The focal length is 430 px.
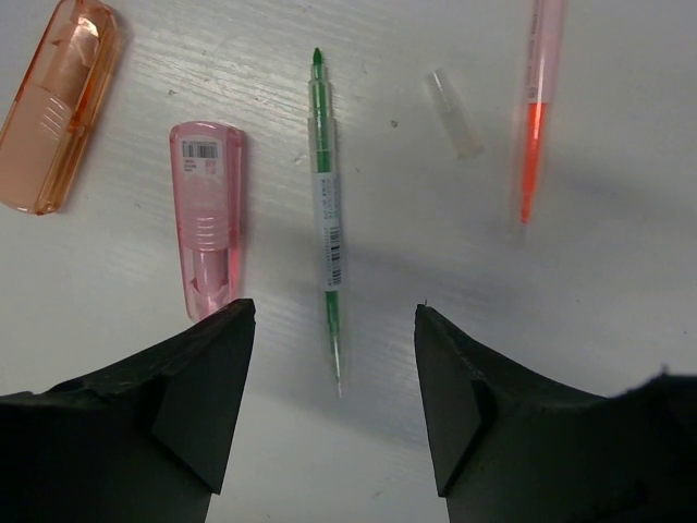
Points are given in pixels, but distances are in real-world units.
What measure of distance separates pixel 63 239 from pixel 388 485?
190mm

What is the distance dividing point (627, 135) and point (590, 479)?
0.540 ft

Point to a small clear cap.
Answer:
(454, 112)

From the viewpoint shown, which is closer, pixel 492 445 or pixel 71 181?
pixel 492 445

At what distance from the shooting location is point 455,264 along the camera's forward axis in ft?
0.60

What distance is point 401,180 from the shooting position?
173 millimetres

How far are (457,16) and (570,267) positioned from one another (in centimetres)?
11.0

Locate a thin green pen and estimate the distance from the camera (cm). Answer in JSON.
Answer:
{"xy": [329, 218], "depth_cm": 17.6}

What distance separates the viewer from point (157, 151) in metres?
0.17

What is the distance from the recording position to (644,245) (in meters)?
0.18

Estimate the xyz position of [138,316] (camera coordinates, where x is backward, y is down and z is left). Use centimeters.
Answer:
(-19.2, 2.3, 9.5)

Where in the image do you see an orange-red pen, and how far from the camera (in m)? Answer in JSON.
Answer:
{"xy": [535, 120], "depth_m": 0.163}

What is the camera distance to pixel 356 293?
0.19 meters

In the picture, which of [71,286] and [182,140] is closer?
[182,140]

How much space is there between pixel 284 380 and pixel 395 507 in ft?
0.29

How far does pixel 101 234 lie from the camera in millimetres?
182

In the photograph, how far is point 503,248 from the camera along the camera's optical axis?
0.589 ft

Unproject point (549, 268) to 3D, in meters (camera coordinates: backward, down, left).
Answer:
(-0.181, 0.001, -0.086)

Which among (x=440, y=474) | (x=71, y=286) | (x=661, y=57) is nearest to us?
(x=440, y=474)

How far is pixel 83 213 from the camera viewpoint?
18.0cm
